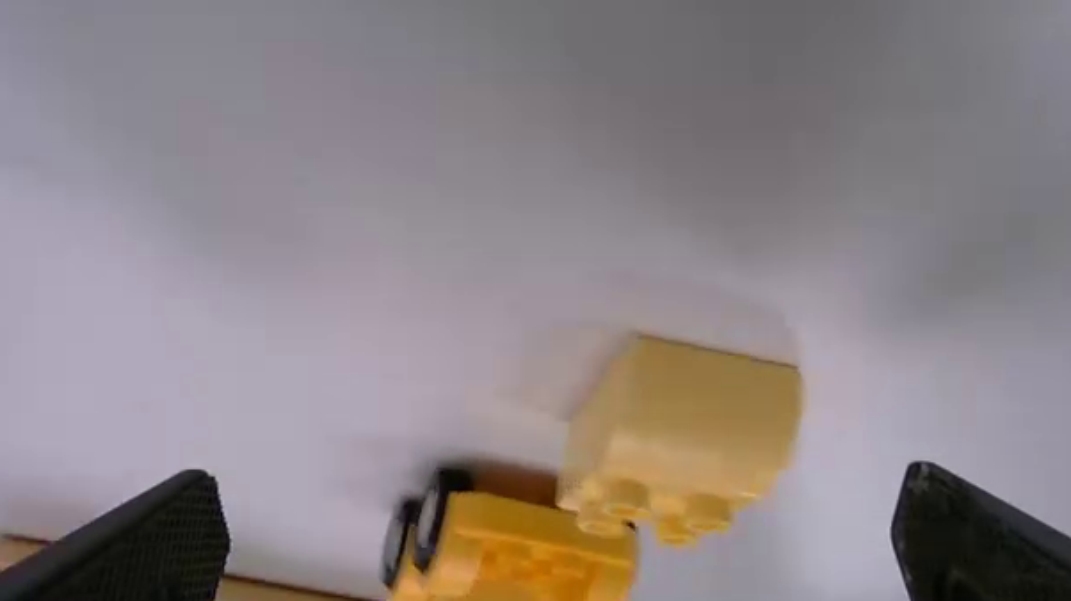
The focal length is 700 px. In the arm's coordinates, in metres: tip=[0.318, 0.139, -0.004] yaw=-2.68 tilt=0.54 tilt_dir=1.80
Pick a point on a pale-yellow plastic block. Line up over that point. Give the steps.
Pale-yellow plastic block: pixel (685, 429)
Going straight down, the gripper lands at: (583, 299)
Error right in the picture ≈ 0.019 m
Error up in the picture ≈ -0.015 m
Picture right, in the arm's axes = (cos(yaw), sin(yaw)) = (cos(-2.68), sin(-2.68)) = (-0.895, -0.445)
Picture up, in the arm's axes = (-sin(yaw), cos(yaw)) = (0.445, -0.895)
Move = error right * picture right + error up * picture up = 0.019 * (-0.895, -0.445) + (-0.015) * (0.445, -0.895) = (-0.024, 0.005) m
Goal = tip + move = (0.318, 0.139) + (-0.024, 0.005) = (0.294, 0.144) m
Distance to move = sqrt((-0.024)^2 + 0.005^2) = 0.025 m
Lined up before the move (within 0.02 m)? 0.025 >= 0.02, so no
